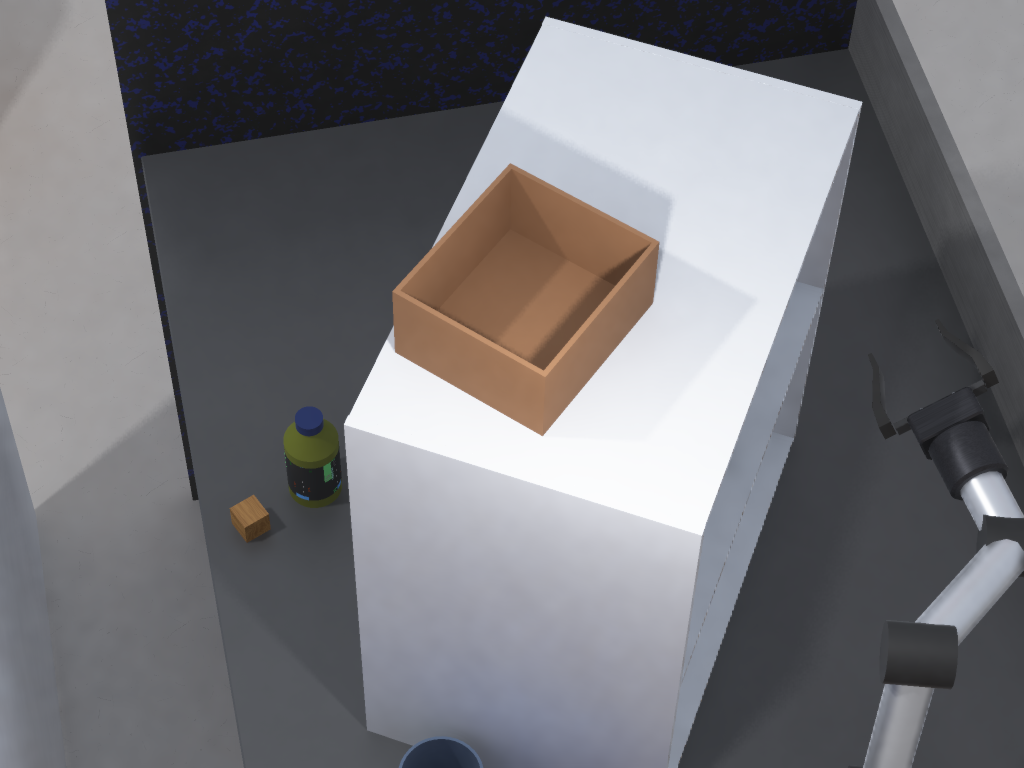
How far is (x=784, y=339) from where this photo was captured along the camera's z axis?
2.35 meters

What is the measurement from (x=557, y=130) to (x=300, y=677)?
0.67 m

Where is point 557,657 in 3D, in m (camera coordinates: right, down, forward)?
(0.042, 0.252, 2.137)

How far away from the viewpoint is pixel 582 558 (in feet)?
6.51

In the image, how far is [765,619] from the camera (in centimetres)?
248.4

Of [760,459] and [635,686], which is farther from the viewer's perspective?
[760,459]

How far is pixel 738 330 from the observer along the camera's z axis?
2.02m

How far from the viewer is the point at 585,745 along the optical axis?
2.25 meters

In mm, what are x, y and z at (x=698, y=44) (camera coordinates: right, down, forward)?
(234, -426, 2912)

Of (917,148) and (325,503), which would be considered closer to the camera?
(325,503)

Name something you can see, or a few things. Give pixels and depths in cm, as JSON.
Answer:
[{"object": "bottle", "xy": [312, 459], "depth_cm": 248.3}]

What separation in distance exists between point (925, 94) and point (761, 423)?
2.117 ft

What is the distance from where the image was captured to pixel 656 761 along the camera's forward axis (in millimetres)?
2229

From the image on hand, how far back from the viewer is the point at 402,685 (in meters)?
2.29

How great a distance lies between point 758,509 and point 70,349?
1.47 meters

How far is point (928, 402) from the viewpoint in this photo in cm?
265.5

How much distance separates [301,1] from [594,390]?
912 millimetres

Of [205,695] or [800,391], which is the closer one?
[800,391]
